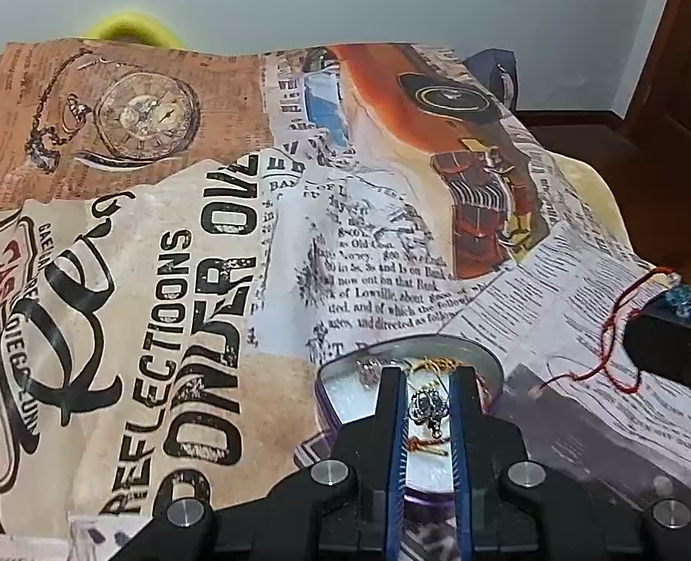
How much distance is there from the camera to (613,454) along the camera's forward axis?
8.83 inches

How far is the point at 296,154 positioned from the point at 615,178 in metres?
1.667

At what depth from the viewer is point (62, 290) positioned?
279 mm

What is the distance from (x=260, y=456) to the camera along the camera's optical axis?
0.723ft

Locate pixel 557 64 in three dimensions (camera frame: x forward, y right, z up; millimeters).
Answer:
(1643, 841, 894)

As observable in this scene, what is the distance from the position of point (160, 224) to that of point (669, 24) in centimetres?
213.1

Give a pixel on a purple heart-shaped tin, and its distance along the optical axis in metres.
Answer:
[347, 375], 0.249 metres

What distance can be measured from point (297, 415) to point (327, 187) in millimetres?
179

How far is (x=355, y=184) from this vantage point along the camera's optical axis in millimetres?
375

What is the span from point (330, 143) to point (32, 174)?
34.9cm

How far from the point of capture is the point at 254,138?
51.1 centimetres

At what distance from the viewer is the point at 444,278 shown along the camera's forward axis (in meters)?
0.344

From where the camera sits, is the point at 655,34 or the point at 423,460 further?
the point at 655,34

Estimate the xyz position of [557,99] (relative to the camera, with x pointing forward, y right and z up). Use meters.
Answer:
(1.786, 0.898, 0.795)

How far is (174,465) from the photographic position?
19.2cm

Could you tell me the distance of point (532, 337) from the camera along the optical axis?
11.70 inches

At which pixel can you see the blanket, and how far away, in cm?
(162,269), 30.6 cm

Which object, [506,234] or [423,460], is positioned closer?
[423,460]

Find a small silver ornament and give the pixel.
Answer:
[425,404]

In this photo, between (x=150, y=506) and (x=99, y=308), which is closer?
(x=150, y=506)
